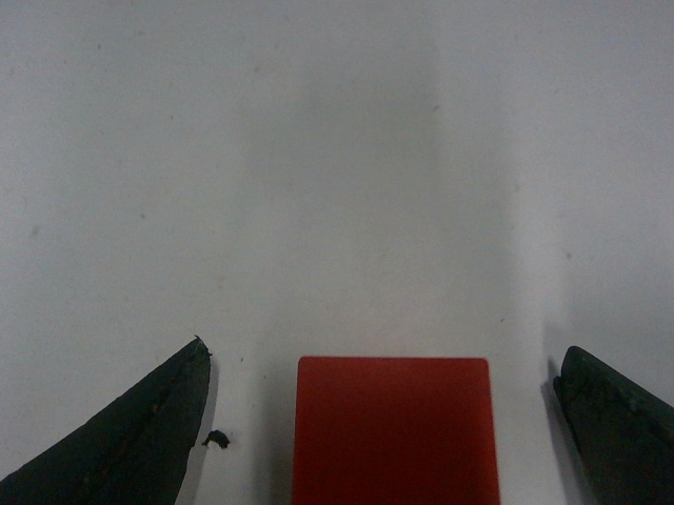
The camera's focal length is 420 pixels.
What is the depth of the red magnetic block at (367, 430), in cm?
7.5
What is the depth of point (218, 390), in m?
0.109
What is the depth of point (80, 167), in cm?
13.6
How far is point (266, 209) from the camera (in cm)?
12.7
